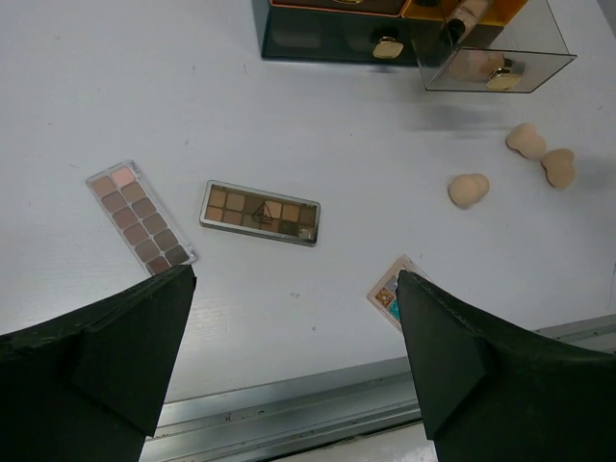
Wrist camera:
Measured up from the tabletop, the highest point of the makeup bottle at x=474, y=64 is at 138 millimetres.
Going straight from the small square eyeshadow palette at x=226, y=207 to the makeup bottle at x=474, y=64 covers 312 millimetres.
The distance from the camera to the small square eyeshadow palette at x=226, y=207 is 411 millimetres.
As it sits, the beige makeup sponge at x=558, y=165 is 30 millimetres tall.
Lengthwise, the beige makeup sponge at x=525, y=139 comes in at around 59 millimetres.
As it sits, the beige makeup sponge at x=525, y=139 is 31 millimetres tall.
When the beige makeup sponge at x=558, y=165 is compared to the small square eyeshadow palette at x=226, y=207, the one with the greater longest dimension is the small square eyeshadow palette.
